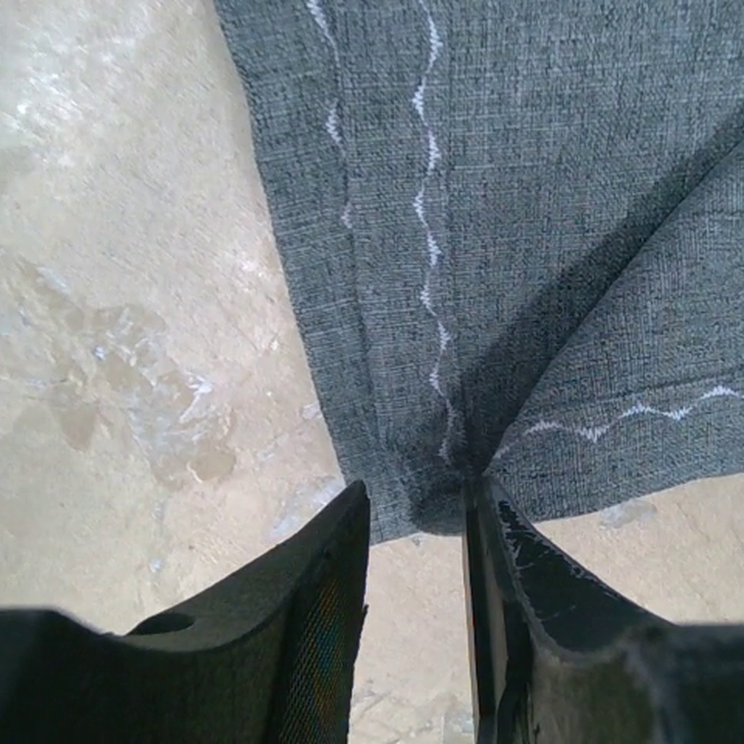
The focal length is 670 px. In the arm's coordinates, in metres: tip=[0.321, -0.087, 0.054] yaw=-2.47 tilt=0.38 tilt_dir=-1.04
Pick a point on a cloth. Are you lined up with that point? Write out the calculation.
Cloth: pixel (695, 236)
Spot straight below the gripper: (424, 416)
Gap right in the image ≈ 0.065 m
Gap up in the image ≈ 0.049 m
Image right, in the arm's axes = (cos(yaw), sin(yaw)) = (cos(-2.47), sin(-2.47)) = (-0.783, -0.622)
Image up, in the arm's axes = (-sin(yaw), cos(yaw)) = (0.622, -0.783)
Move = gap right * image right + gap up * image up = 0.065 * (-0.783, -0.622) + 0.049 * (0.622, -0.783) = (-0.020, -0.079) m
Goal = tip + move = (0.321, -0.087) + (-0.020, -0.079) = (0.301, -0.166) m
Distance to move = sqrt((-0.020)^2 + (-0.079)^2) = 0.081 m
Lined up (within 0.02 m)? 0.081 >= 0.02, so no
